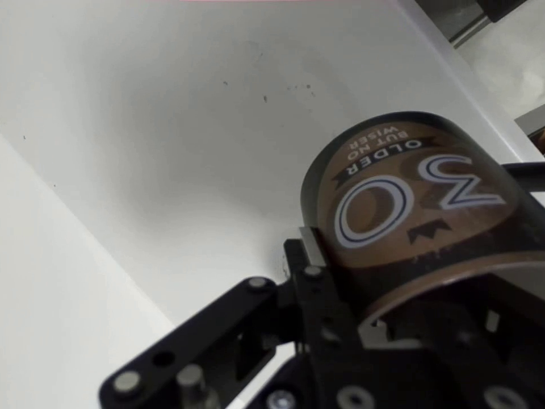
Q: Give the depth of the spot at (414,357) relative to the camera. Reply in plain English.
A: In camera coordinates, the spot at (414,357) has a depth of 89 millimeters.
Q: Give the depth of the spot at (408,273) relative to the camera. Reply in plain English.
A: In camera coordinates, the spot at (408,273) has a depth of 112 millimeters.
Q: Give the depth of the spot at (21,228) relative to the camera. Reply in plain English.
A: In camera coordinates, the spot at (21,228) has a depth of 576 millimeters.
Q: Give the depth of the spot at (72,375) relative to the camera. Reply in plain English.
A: In camera coordinates, the spot at (72,375) has a depth of 537 millimeters.
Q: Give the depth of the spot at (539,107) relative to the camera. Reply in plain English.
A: In camera coordinates, the spot at (539,107) has a depth of 388 millimeters.
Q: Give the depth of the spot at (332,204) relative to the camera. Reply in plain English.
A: In camera coordinates, the spot at (332,204) has a depth of 149 millimeters.
